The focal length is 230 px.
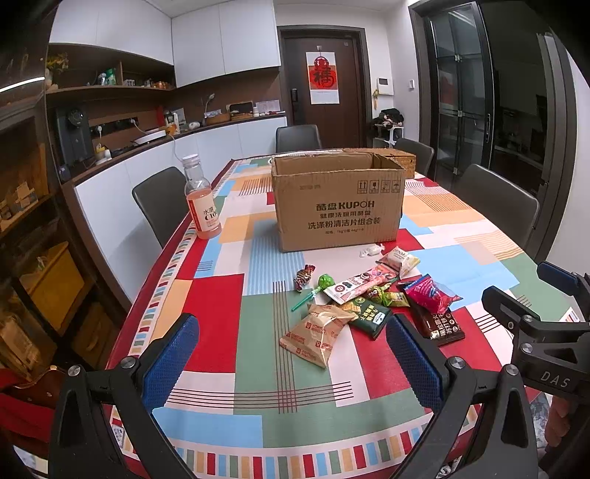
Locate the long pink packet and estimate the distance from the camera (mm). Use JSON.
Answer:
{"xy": [357, 285], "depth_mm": 316}

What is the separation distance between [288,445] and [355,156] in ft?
1.705

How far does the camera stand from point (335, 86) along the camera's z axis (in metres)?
2.069

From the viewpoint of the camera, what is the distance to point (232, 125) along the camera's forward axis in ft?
6.092

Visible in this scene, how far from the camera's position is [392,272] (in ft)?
1.145

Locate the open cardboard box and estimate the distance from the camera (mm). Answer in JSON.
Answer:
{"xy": [337, 205], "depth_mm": 372}

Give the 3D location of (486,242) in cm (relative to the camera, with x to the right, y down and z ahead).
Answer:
(45.7, -1.9, 38.7)

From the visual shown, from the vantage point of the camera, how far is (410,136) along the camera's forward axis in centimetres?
187.6

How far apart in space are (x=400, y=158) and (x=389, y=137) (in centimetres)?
171.5

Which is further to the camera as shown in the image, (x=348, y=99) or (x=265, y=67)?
(x=348, y=99)

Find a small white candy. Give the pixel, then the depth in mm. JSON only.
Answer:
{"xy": [372, 250], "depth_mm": 395}

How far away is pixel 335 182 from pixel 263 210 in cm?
29.4

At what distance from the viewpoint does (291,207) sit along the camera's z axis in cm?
37.2

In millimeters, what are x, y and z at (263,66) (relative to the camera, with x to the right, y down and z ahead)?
(-262, -1664, 1541)

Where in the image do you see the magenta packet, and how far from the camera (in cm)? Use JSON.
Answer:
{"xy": [429, 294], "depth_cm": 25.3}

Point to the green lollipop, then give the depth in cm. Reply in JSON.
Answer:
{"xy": [324, 281], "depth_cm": 32.6}

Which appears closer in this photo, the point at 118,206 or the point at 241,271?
the point at 241,271

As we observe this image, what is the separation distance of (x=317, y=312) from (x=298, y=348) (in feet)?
0.163

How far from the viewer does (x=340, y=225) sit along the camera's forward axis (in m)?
0.397

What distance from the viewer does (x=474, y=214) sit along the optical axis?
49.8 cm

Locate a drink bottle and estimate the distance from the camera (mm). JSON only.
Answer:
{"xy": [203, 201], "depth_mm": 463}

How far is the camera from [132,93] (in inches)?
44.48

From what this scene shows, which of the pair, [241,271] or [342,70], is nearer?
[241,271]
